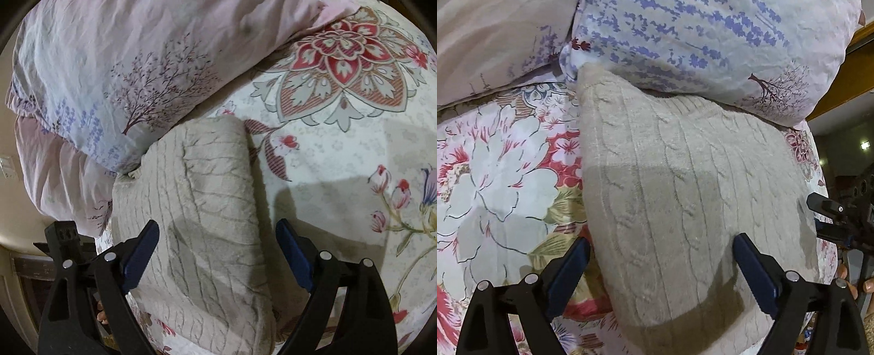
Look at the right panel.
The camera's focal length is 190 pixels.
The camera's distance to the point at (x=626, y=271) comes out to 8.0 centimetres.
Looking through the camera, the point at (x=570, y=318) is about 9.6 centimetres away.
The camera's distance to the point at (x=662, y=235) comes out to 9.1 centimetres.
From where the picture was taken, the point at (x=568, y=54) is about 11.7 centimetres away.
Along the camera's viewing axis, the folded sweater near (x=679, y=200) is 10.0 centimetres out.
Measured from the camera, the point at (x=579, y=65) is 11.8 centimetres away.
